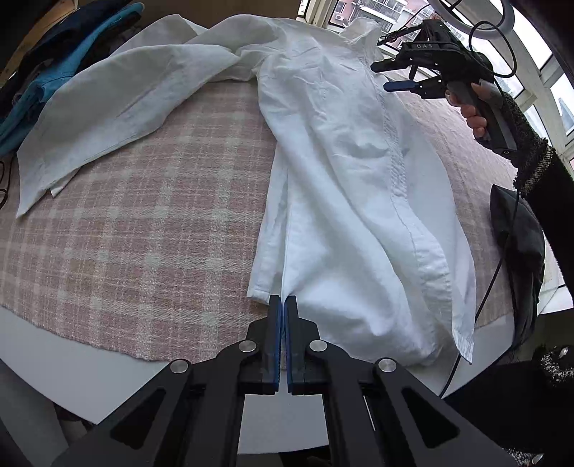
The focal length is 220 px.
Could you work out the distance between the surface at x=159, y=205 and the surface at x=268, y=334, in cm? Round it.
16
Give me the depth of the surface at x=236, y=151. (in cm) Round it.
22
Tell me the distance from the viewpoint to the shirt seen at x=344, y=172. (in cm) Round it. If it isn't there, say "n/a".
18
